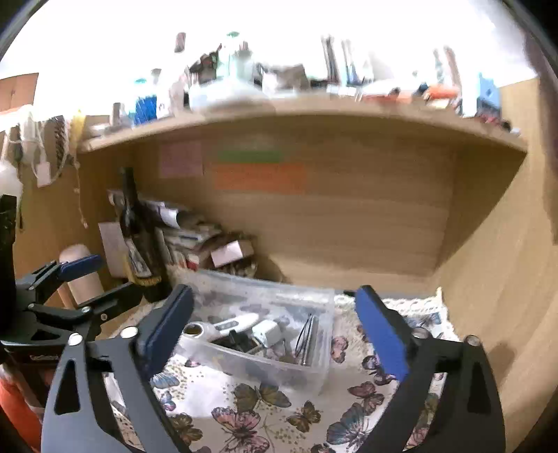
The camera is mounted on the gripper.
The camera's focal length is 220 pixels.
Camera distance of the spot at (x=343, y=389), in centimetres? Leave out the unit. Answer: 23.0
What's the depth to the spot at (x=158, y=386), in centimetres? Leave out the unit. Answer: 21.8
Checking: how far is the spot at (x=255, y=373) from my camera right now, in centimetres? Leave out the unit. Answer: 23.6
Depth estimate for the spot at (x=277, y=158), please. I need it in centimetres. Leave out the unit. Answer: 41.4
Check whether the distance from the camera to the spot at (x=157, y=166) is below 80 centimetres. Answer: Yes
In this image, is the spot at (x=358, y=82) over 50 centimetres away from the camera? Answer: No
